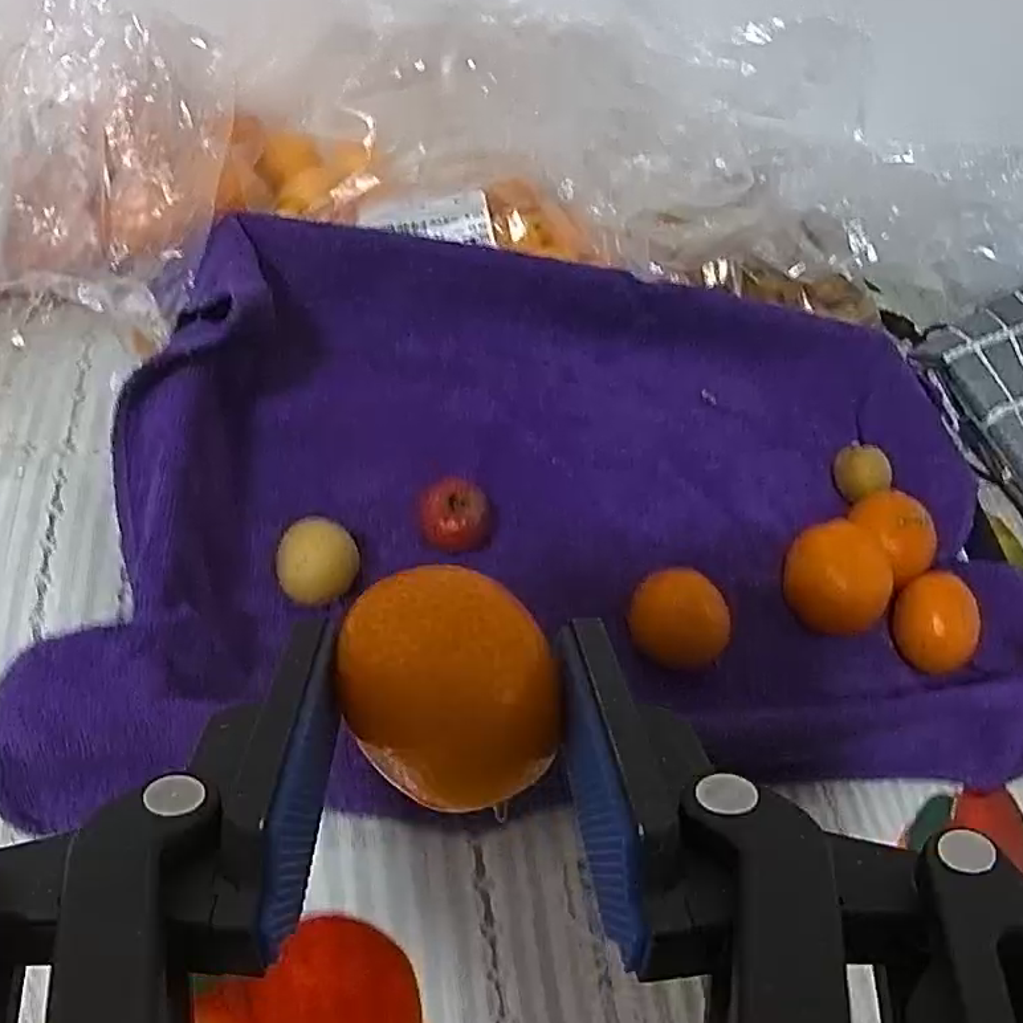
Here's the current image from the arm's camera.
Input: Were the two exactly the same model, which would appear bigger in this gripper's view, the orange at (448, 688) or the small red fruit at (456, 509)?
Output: the orange
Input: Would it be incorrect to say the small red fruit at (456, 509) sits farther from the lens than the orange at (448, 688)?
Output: no
